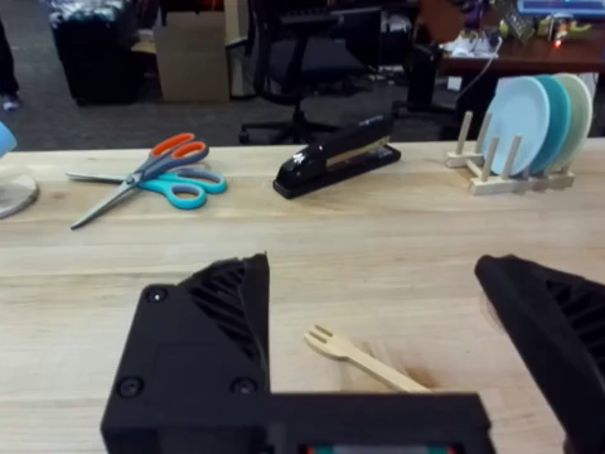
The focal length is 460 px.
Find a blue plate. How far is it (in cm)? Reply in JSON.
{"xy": [555, 88], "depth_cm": 50.4}
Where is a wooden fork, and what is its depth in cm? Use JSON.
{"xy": [328, 342], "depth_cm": 36.9}
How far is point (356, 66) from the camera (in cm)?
210.3
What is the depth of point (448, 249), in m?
0.465
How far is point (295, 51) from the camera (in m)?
1.945
